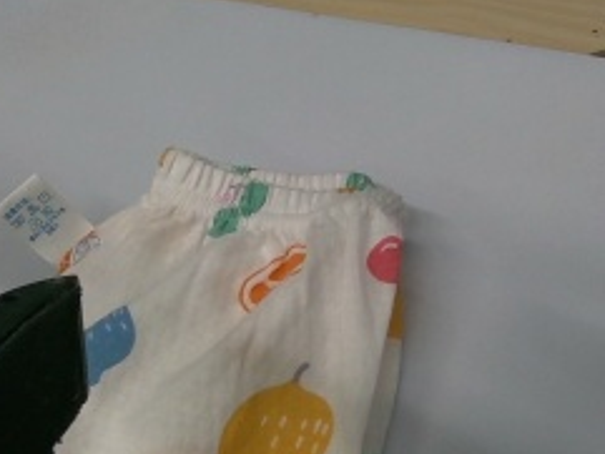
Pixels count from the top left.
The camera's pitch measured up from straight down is 40°.
